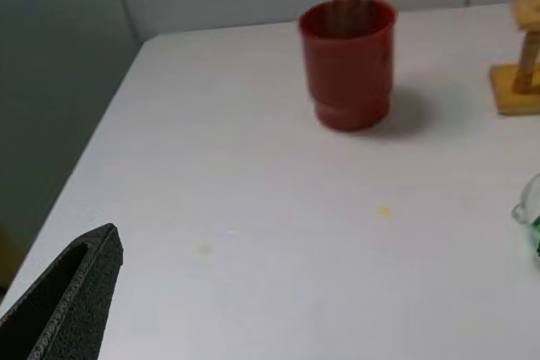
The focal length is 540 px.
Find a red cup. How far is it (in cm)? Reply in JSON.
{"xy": [345, 27], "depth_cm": 48.2}
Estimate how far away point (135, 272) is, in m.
0.410
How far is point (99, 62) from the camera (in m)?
0.733
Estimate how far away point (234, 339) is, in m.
0.358
